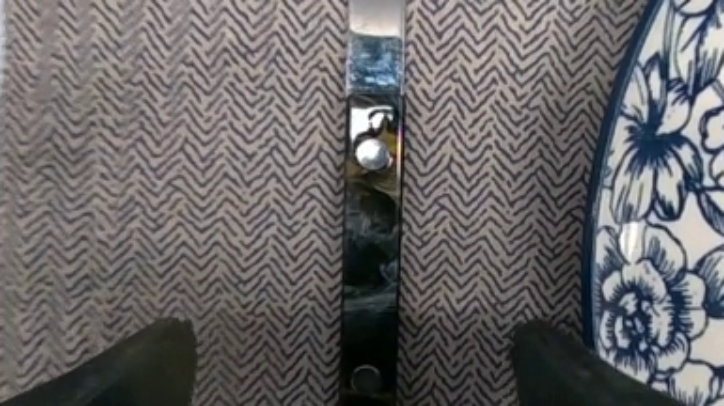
Sideways distance, fingertips to the steel fork located at (371,260), in centimeters? Positive means right. 0.4
How far forward must the end effector still travel before its fingertips draw level with the steel fork located at (371,260), in centimeters? 1.1
